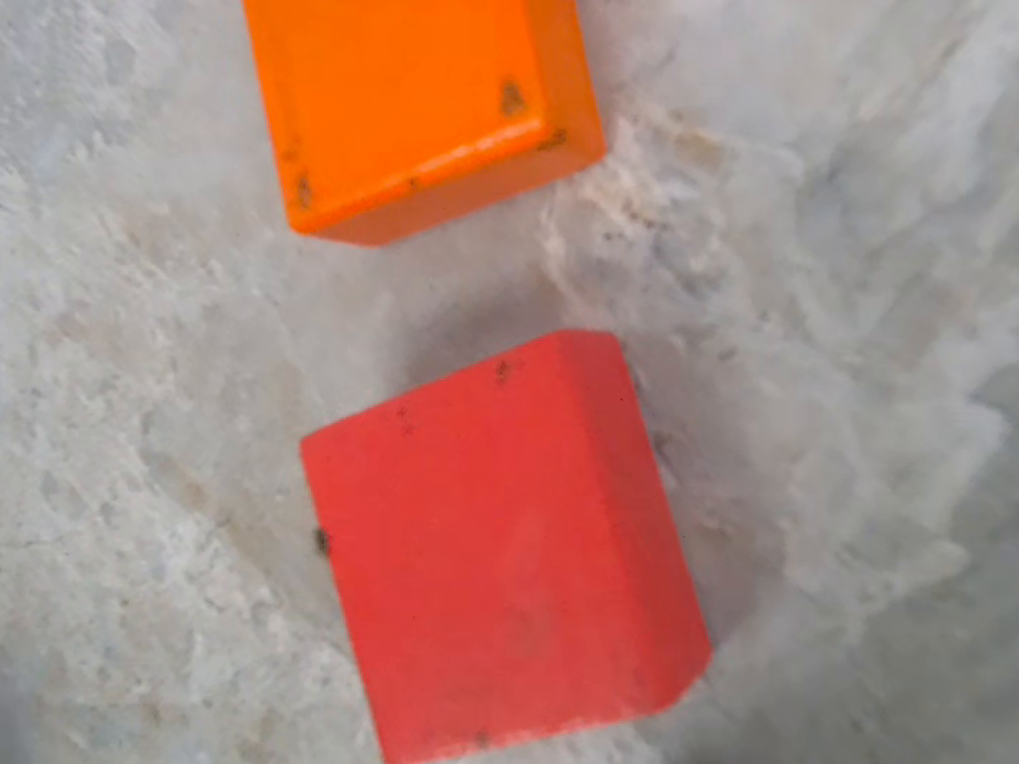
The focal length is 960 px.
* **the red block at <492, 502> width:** 3.1 cm
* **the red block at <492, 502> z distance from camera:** 8.4 cm
